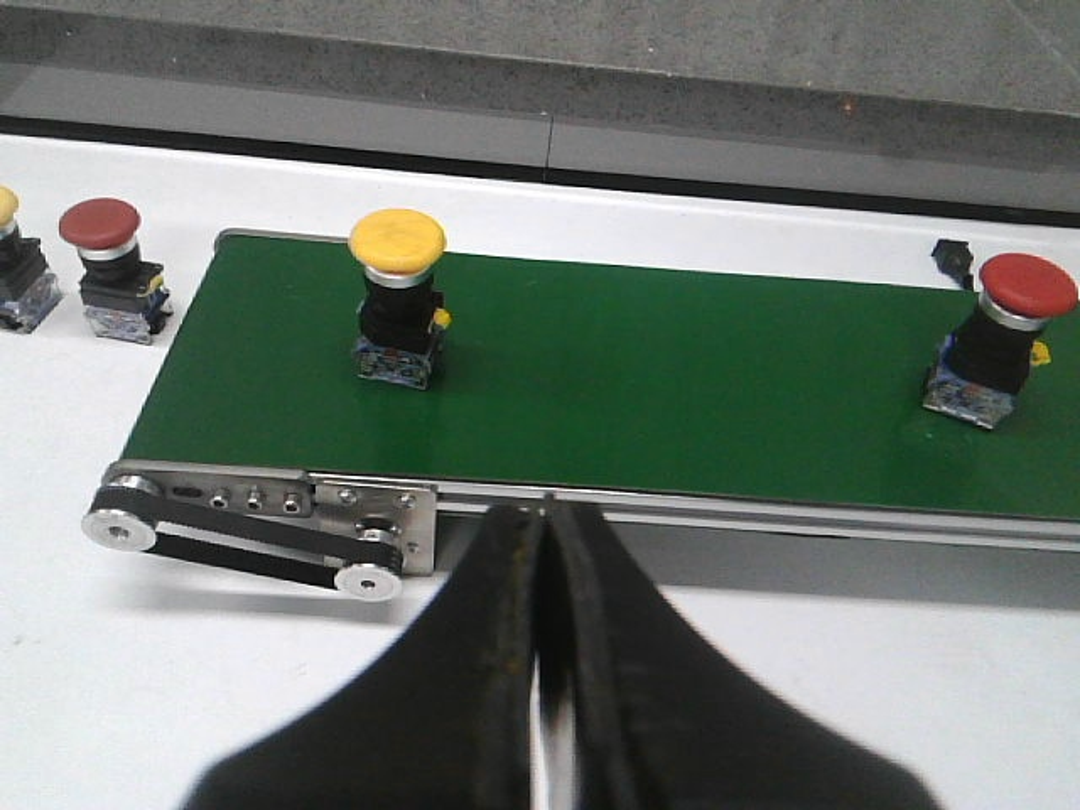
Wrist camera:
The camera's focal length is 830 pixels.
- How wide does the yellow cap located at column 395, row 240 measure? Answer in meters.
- Approximately 0.037 m
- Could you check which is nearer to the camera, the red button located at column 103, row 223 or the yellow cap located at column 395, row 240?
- The yellow cap
